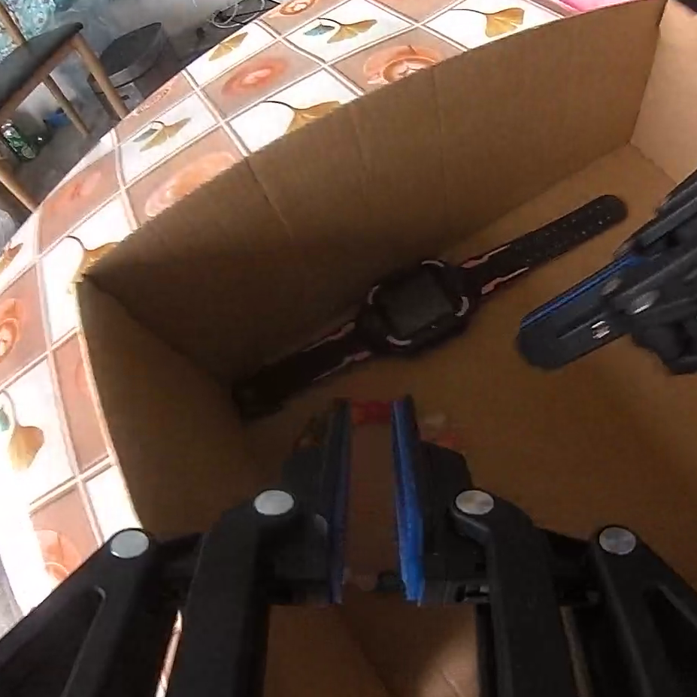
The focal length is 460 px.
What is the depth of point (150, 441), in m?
0.12
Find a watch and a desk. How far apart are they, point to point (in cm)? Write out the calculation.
Watch: pixel (413, 312), depth: about 21.1 cm
Desk: pixel (289, 46), depth: about 38.1 cm
Difference across the image: about 26.2 cm
Depth difference = 38.1 - 21.1 = 17.0 cm
Total distance = sqrt(difference across the image^2 + depth difference^2) = sqrt(26.2^2 + 17.0^2) = 31.2 cm
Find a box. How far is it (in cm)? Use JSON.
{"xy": [364, 153], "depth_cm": 16.7}
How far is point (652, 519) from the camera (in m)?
0.16
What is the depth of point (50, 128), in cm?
125.3
